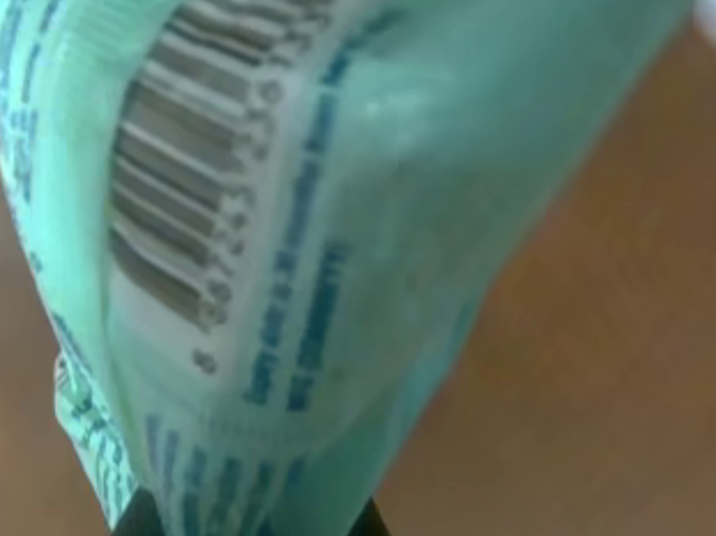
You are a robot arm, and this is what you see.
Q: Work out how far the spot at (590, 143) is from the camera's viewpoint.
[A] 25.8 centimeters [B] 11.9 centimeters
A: [A] 25.8 centimeters
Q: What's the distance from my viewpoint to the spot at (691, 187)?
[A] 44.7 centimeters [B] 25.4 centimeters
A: [B] 25.4 centimeters
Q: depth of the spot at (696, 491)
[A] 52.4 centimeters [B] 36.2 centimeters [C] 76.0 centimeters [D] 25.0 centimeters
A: [D] 25.0 centimeters
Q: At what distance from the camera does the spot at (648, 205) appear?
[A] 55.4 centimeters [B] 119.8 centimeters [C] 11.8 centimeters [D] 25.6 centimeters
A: [D] 25.6 centimeters
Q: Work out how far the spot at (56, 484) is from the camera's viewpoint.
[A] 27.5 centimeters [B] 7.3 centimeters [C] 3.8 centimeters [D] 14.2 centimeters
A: [A] 27.5 centimeters
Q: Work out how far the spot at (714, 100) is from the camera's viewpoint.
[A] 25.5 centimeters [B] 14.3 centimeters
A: [A] 25.5 centimeters
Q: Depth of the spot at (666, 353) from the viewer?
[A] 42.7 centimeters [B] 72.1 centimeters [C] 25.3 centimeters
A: [C] 25.3 centimeters
